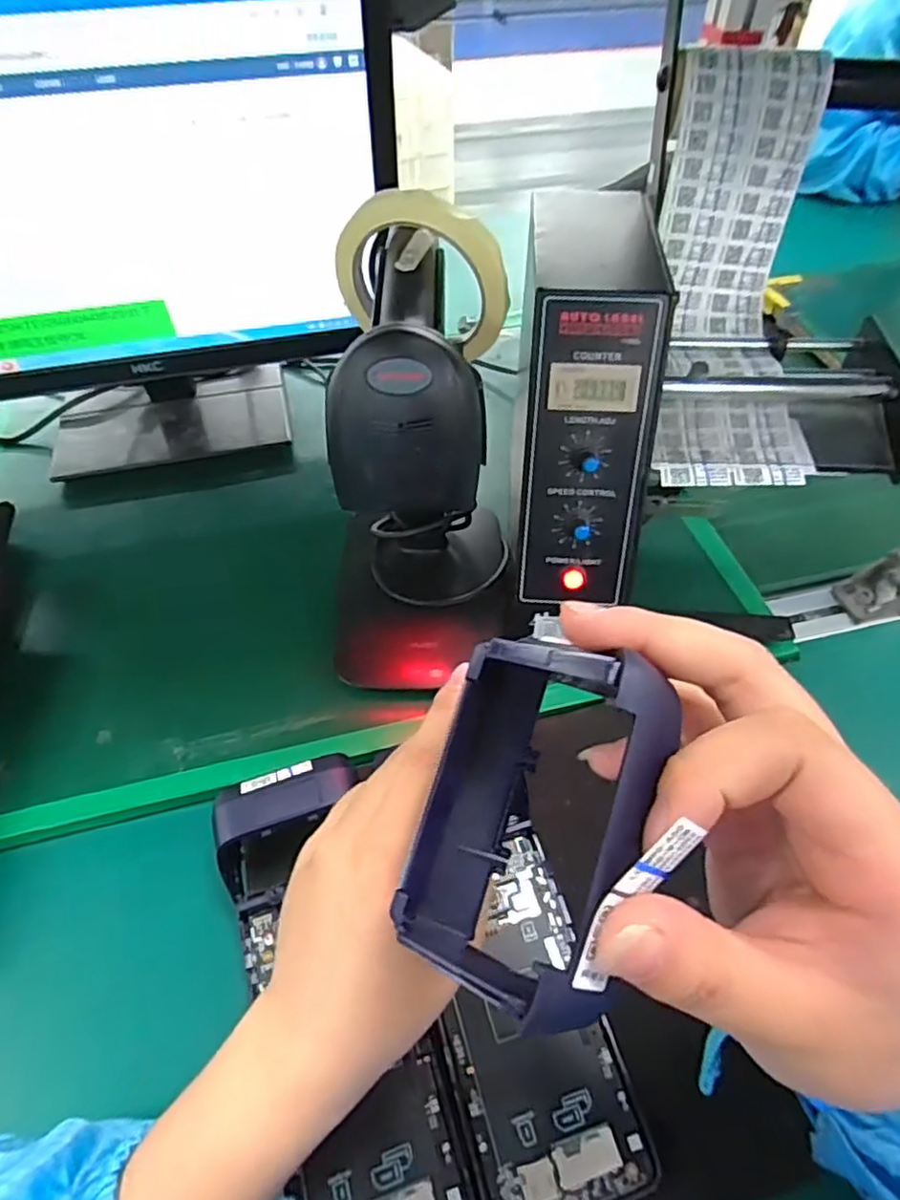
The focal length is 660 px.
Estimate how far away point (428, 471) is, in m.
0.33
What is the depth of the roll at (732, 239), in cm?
39.9
